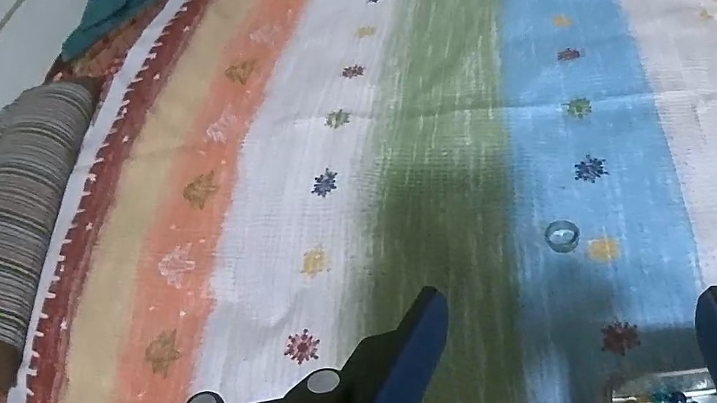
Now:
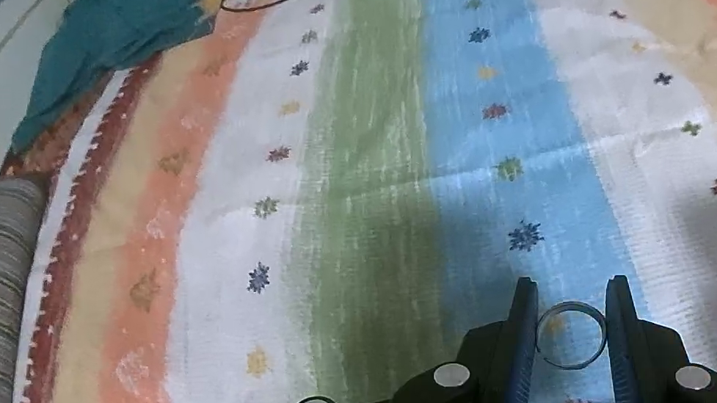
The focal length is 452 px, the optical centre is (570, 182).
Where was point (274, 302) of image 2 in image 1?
[339, 206]
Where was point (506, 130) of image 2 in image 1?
[578, 73]
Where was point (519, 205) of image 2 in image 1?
[586, 141]
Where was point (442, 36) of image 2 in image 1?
out of view
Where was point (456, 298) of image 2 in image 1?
[520, 216]
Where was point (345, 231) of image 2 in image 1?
[416, 146]
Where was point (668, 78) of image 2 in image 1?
out of view
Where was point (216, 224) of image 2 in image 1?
[284, 131]
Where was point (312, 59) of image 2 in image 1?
out of view
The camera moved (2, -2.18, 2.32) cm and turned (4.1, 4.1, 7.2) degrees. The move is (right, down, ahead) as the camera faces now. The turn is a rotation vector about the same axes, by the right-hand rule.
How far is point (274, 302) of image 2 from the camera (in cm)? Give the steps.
In image 1: (339, 206)
Lens distortion: too large to triangulate
Estimated depth ≈ 23.8 cm
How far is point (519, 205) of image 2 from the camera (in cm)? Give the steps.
In image 1: (586, 141)
Lens distortion: small
Without the rotation = (586, 141) rotated by (-4.1, -4.1, -7.2) degrees = (550, 174)
Shift in x = 550 − 519 = 31 px
Pixels from centre = 550 − 570 = -20 px
Depth = (focal length × move right − pixels from centre × move ahead) ÷ shift = (452 × 2 − (-20) × 2.32) ÷ 31 = (904 − (-46.4)) ÷ 31 = 950.4 ÷ 31 = 30.7 cm
